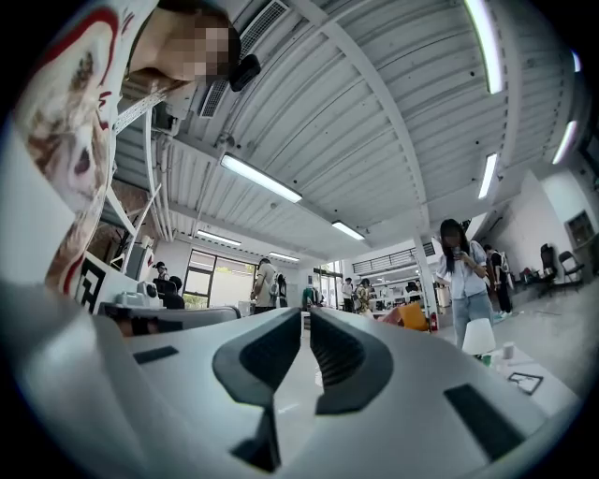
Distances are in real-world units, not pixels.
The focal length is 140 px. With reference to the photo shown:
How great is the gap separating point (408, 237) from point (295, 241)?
12.124ft

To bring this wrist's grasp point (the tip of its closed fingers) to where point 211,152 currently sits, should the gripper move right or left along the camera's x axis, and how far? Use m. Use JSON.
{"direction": "left", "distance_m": 1.301}

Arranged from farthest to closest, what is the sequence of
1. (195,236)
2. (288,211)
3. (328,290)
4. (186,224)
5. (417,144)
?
1. (328,290)
2. (195,236)
3. (186,224)
4. (288,211)
5. (417,144)

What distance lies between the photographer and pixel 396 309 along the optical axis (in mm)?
2136

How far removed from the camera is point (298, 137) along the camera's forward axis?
64.79 inches

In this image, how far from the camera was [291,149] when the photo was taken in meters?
1.797

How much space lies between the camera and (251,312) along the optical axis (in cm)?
205.4

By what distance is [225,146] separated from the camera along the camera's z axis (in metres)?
1.303

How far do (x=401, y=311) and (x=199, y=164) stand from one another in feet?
13.744

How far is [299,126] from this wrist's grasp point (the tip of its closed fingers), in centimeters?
202.8

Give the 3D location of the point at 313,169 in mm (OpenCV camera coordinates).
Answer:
(163, -1097, 2131)

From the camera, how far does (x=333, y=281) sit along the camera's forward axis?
696.9 centimetres

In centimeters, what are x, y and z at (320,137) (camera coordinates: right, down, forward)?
(23.3, -134.0, 162.8)

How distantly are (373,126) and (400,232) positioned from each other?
3.684 m

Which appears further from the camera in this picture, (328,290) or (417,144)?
(328,290)

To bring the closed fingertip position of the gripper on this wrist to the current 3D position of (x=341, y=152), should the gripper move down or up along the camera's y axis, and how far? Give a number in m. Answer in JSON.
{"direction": "up", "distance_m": 1.294}

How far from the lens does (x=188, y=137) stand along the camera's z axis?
1409 millimetres

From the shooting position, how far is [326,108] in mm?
1279

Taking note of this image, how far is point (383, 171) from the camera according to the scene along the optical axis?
207.2cm

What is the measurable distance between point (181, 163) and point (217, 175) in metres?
0.709

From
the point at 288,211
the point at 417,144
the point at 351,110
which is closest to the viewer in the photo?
the point at 351,110

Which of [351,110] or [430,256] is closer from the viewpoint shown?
[351,110]

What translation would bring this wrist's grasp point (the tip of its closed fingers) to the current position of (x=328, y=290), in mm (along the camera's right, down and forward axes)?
(1308, 2578, 6626)

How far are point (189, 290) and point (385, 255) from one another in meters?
10.260

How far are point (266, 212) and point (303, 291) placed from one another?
481.7 cm

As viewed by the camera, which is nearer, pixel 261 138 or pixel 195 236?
pixel 261 138

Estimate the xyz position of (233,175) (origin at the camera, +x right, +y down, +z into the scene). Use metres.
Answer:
(-1.203, -1.085, 2.180)
